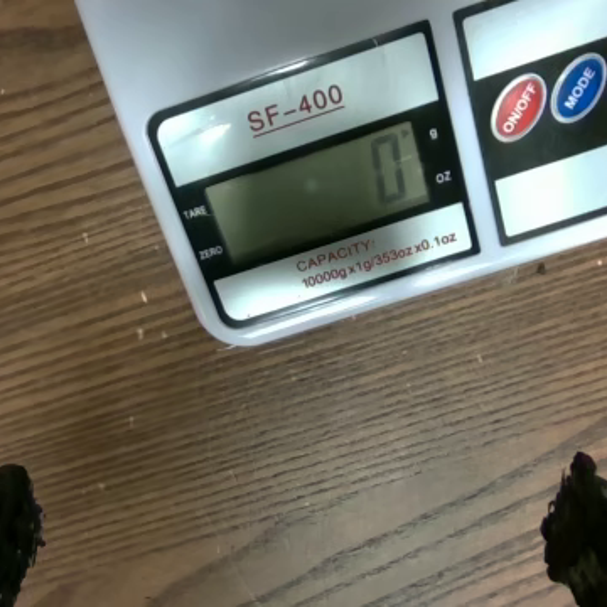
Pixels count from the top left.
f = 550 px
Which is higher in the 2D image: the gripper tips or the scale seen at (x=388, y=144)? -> the scale seen at (x=388, y=144)
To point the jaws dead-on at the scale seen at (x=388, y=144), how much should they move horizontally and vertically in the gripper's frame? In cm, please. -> 2.0 to the right; 4.9 up
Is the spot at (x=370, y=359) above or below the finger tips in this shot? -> above
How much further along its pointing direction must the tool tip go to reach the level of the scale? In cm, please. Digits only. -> 6.2
